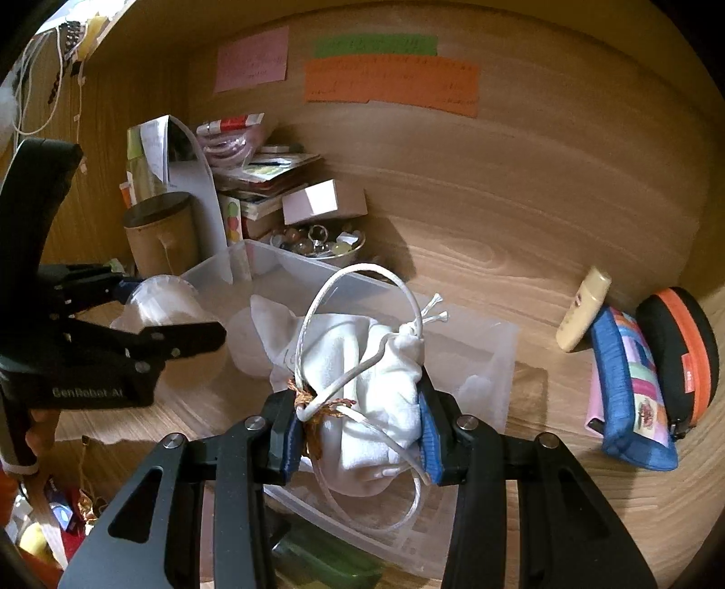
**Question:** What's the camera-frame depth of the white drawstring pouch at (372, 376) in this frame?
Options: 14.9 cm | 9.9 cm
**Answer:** 9.9 cm

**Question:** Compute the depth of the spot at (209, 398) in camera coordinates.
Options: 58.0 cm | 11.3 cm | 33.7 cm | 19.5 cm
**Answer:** 19.5 cm

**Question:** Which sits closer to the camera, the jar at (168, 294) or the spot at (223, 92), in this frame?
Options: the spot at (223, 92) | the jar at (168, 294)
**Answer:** the jar at (168, 294)

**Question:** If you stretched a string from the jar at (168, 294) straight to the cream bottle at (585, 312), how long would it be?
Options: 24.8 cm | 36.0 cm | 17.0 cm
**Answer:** 36.0 cm

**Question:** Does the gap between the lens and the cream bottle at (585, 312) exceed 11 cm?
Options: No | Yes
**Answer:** Yes

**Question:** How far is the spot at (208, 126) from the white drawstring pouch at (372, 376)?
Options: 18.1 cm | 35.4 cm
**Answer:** 35.4 cm

